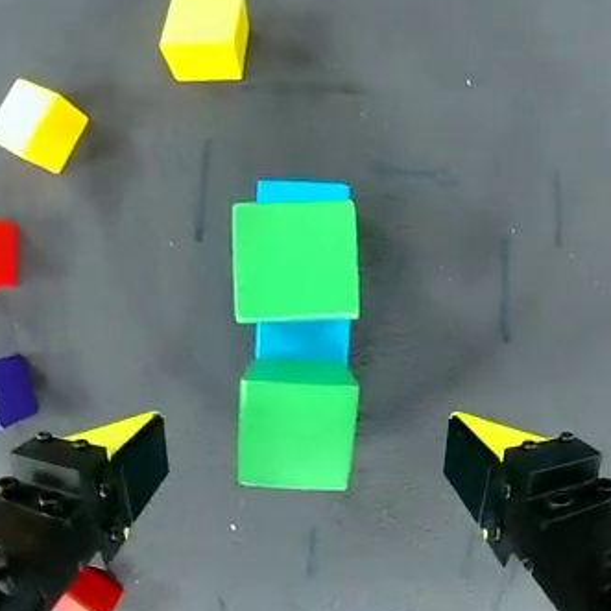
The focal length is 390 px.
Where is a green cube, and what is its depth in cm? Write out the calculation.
Location: (298, 407)
Endpoints: (240, 423), (355, 428)
Size in the image = √((355 - 240)² + (428 - 423)²) = 115 px
True size ≈ 2.9 cm
Distance = focal length · true size / size in the image = 390 · 2.9 / 115 = 9.8 cm
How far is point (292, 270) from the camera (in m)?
0.094
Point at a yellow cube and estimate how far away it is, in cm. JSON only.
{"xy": [39, 124], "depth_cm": 11.8}
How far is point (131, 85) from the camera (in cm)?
14.9
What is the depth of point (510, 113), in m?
0.161
